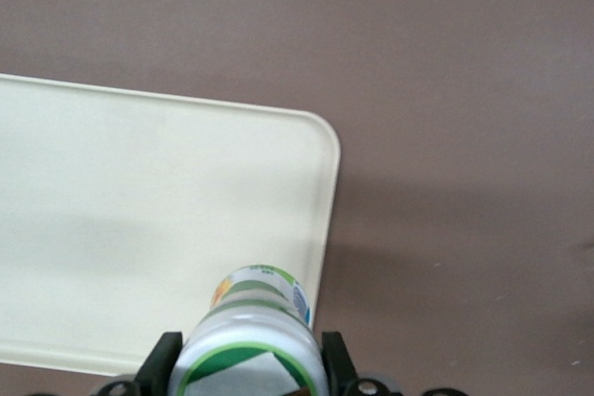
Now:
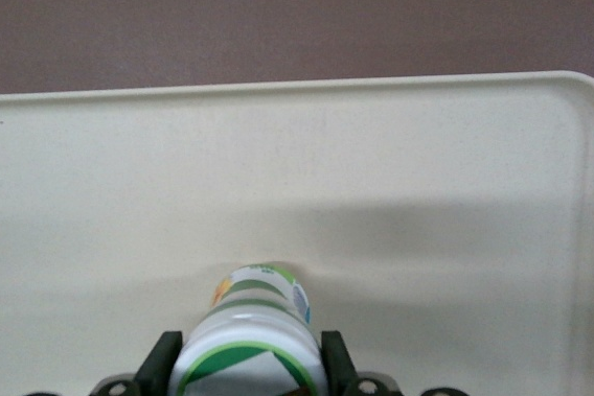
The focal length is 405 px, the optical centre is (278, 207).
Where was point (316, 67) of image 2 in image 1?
[162, 80]
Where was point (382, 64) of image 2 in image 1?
[205, 85]
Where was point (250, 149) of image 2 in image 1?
[115, 127]
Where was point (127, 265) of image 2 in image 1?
[29, 191]
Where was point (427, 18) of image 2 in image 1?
[236, 60]
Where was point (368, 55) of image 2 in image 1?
[197, 78]
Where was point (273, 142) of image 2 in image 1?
[131, 125]
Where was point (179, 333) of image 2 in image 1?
on the gripper
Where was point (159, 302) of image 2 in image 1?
[49, 218]
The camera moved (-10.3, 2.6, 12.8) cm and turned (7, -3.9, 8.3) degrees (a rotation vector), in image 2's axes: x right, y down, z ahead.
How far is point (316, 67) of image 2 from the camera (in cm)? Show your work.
Match in image 1: (162, 80)
Lens distortion: small
Corrected for the turn = (162, 80) rotated by (-7, 3.9, -8.3) degrees = (181, 149)
Shift in x = 181 - 316 = -135 px
Pixels from centre = 181 - 278 = -97 px
Depth = (focal length * move right - pixels from centre * move ahead) / shift = (405 * (-10.3) - (-97) * 12.8) / (-135) = (-4171.5 - (-1241.6)) / (-135) = -2929.9 / (-135) = 21.7 cm
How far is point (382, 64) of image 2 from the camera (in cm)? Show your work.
Match in image 1: (205, 85)
Lens distortion: small
Corrected for the turn = (205, 85) rotated by (-7, 3.9, -8.3) degrees = (222, 147)
Shift in x = 222 - 382 = -160 px
Pixels from centre = 222 - 278 = -56 px
Depth = (focal length * move right - pixels from centre * move ahead) / shift = (405 * (-10.3) - (-56) * 12.8) / (-160) = (-4171.5 - (-716.8)) / (-160) = -3454.7 / (-160) = 21.6 cm
